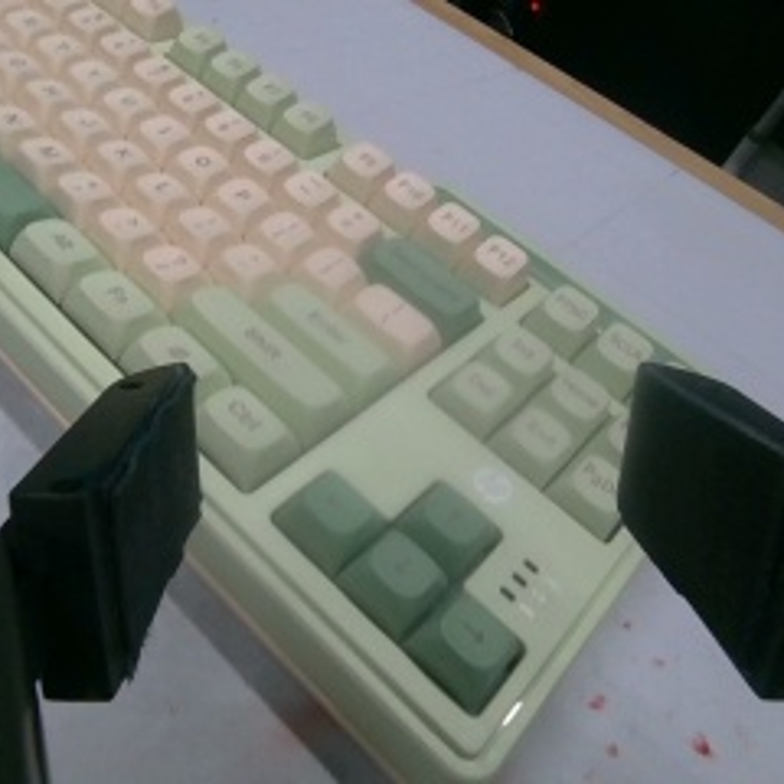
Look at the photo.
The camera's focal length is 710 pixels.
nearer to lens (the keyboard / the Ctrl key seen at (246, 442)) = the Ctrl key
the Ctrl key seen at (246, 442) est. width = 22 mm
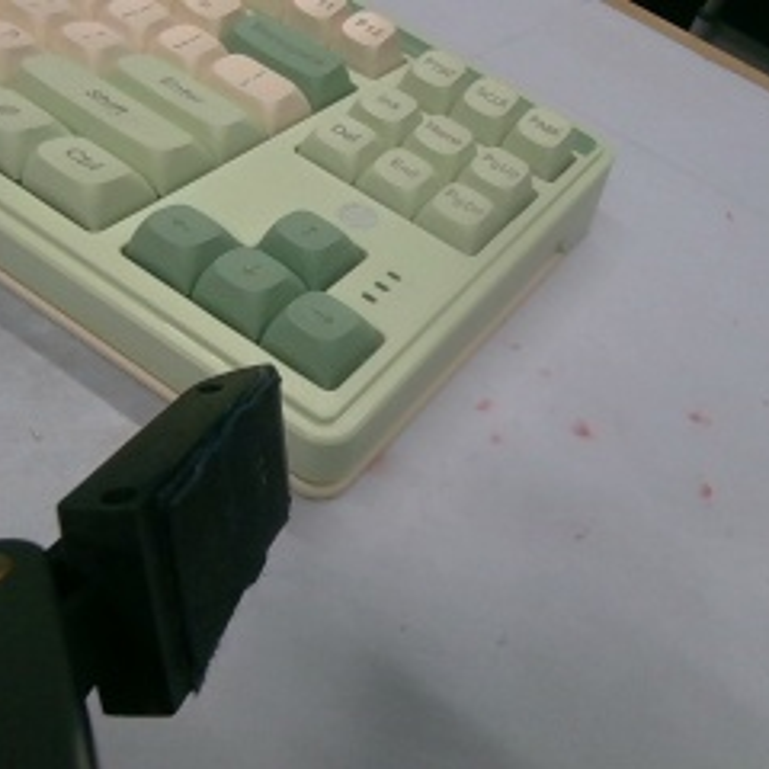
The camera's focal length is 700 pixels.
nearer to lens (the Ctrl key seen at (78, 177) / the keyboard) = the Ctrl key
